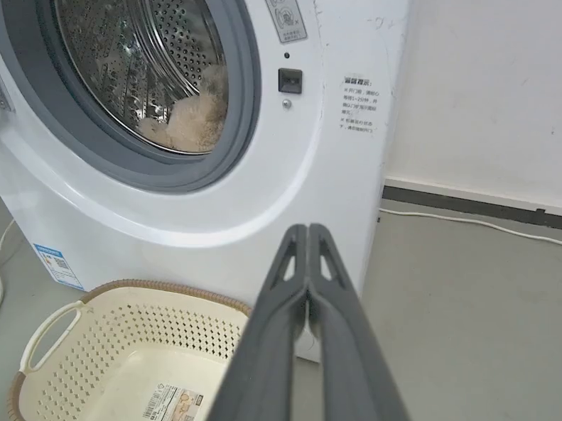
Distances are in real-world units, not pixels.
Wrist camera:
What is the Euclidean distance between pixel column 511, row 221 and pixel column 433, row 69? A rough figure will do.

About 0.44 m

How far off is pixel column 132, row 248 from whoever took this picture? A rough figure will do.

About 0.55 m

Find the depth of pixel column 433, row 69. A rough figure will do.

About 0.73 m

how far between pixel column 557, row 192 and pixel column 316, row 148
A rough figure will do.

About 0.77 m

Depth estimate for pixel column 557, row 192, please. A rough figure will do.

About 0.78 m

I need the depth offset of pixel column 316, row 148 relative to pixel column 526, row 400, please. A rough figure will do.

About -0.20 m

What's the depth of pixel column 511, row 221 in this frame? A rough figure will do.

About 0.86 m

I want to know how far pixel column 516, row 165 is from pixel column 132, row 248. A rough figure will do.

About 0.83 m

